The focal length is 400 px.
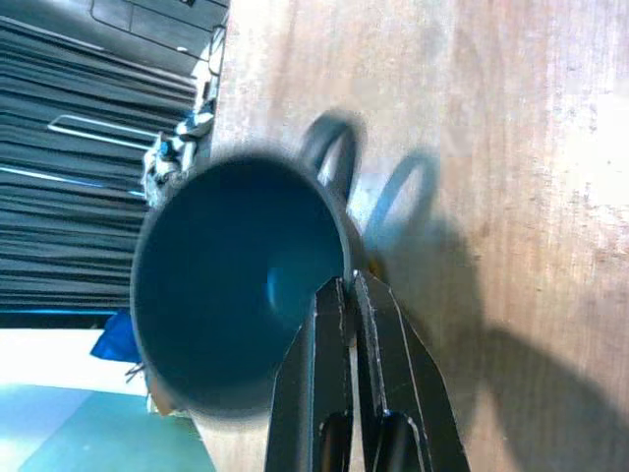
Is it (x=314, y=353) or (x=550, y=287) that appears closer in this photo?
(x=314, y=353)

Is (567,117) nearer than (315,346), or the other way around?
(315,346)

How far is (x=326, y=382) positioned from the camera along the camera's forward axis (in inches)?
2.69

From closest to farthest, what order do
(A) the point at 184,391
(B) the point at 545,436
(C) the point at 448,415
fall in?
(C) the point at 448,415 → (B) the point at 545,436 → (A) the point at 184,391

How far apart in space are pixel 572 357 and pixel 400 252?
7.3 centimetres

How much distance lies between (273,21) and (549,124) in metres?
0.30

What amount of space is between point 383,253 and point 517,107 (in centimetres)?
7.5

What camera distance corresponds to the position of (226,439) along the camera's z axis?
0.32 meters

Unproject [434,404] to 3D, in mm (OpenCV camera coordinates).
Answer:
(20, 29, 68)

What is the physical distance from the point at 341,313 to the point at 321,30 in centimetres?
23.0

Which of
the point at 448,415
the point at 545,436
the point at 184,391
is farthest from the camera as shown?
the point at 184,391

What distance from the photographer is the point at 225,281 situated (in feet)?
0.57

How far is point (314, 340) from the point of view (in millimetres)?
76

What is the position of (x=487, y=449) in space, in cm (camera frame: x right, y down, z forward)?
(5.2, 6.5, 12.1)

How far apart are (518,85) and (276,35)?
0.859 feet

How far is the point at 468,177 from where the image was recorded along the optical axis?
0.14 m

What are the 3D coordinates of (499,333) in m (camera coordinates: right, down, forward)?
(0.057, 0.030, 0.123)

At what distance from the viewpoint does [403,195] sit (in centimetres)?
16.7

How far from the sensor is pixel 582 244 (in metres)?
0.10

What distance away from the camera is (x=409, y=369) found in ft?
0.23

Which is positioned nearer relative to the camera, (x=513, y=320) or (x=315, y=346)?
(x=315, y=346)

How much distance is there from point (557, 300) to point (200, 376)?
4.58 inches

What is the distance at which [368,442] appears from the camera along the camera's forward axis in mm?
70
